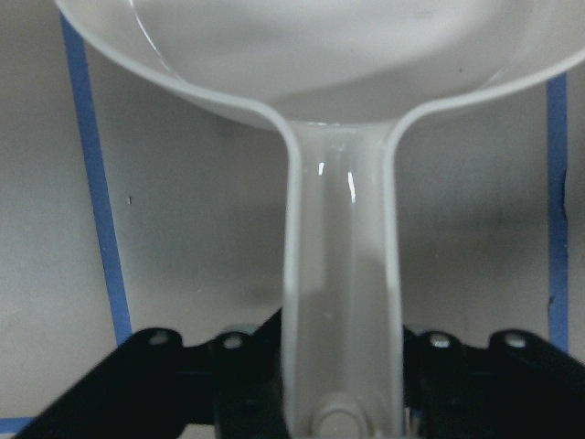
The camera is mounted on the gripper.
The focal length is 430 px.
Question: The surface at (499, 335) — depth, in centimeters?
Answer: ~11.1 cm

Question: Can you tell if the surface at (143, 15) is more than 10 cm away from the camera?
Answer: yes

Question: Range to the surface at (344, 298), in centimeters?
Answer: ~13.3 cm

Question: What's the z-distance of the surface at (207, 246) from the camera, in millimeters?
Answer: ~226 mm

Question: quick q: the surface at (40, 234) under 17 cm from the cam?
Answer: no

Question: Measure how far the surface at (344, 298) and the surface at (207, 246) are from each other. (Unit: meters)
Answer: ~0.112 m

